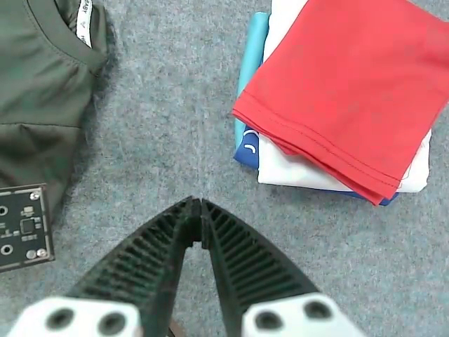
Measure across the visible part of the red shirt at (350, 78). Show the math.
Real size ≈ 14.0 cm
Opposite edges: (283, 40), (431, 125)
Size in the image = √((431 − 283)² + (125 − 40)²) = 171 px
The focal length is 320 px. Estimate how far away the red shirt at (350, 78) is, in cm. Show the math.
Distance = focal length × real size ÷ size in the image = 320 × 14.0 ÷ 171 = 26.2 cm
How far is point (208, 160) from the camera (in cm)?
30.1
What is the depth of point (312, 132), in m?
0.26
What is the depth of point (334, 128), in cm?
25.9
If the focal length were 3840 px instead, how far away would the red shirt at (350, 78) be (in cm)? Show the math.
Distance = focal length × real size ÷ size in the image = 3840 × 14.0 ÷ 171 = 314.4 cm
